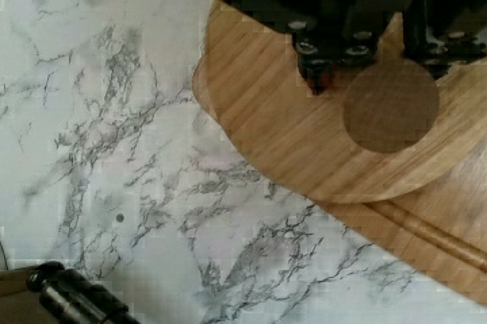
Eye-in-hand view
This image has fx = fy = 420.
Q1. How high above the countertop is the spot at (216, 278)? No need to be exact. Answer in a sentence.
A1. Measured up from the countertop, the spot at (216, 278) is at 0.00 m.

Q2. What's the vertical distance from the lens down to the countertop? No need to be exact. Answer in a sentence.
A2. The lens's height over the countertop is 0.26 m.

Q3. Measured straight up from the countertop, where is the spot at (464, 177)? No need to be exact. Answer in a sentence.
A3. Relative to the countertop, the height of the spot at (464, 177) is 0.02 m.

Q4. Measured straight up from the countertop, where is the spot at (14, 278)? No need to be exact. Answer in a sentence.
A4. Relative to the countertop, the height of the spot at (14, 278) is 0.04 m.

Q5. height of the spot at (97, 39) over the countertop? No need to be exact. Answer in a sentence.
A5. The spot at (97, 39) is 0.00 m above the countertop.

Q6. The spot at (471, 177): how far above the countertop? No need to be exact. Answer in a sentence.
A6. The spot at (471, 177) is 0.02 m above the countertop.

